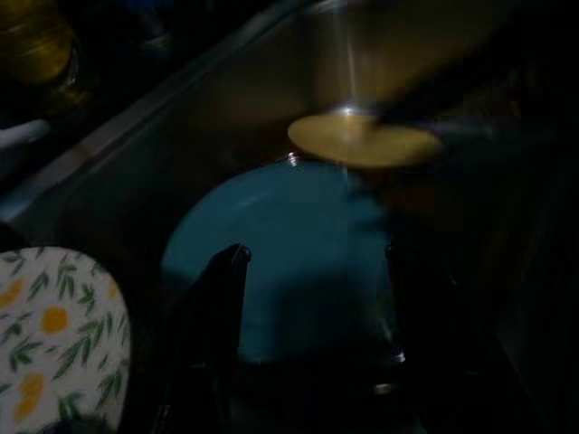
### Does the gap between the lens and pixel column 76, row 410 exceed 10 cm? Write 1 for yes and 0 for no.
1

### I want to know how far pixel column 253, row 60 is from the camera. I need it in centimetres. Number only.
47.0

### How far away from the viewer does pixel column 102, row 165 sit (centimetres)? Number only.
35.4

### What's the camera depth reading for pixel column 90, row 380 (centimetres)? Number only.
15.5

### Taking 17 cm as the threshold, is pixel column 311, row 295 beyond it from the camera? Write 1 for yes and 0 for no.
1

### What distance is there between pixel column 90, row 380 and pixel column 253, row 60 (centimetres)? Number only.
41.6

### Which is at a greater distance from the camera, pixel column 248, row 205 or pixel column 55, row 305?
pixel column 248, row 205

